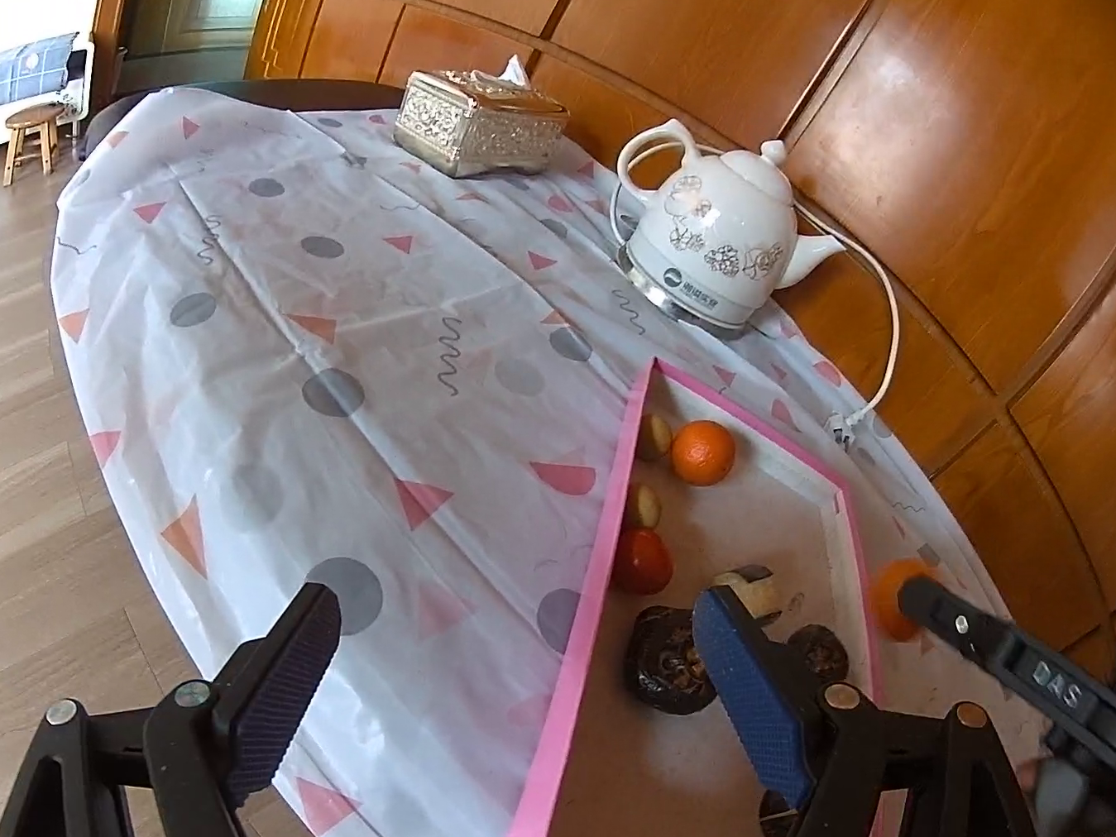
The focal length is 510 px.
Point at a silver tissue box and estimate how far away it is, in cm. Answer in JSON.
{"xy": [471, 123], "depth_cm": 42.7}
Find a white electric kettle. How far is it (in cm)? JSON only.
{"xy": [715, 239], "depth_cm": 38.7}
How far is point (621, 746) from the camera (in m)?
0.171
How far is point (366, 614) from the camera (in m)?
0.173
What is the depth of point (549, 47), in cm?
56.5
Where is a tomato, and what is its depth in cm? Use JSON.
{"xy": [641, 567], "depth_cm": 20.8}
